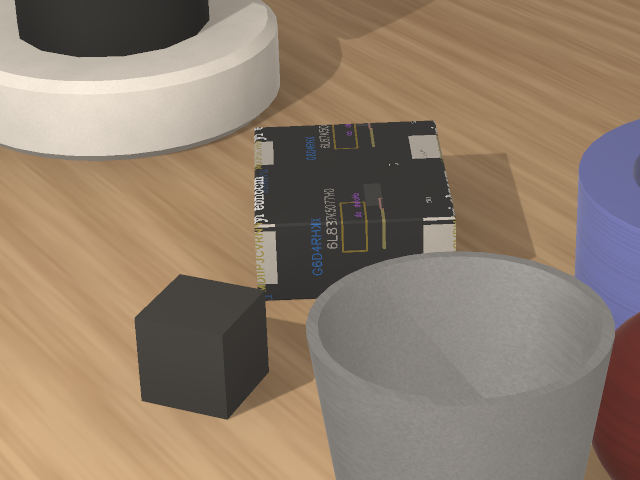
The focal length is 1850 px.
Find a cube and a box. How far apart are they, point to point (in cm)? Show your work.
Cube: pixel (202, 346), depth ≈ 57.1 cm
Box: pixel (345, 201), depth ≈ 64.7 cm
Difference in the image plane ≈ 6.5 cm
Depth difference = 64.7 − 57.1 = 7.6 cm
Distance = √(difference in the image plane² + depth difference²) = √(6.5² + 7.6²) = 10.0 cm
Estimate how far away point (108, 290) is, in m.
0.657
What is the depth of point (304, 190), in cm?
65.6
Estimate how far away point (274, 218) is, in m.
0.637
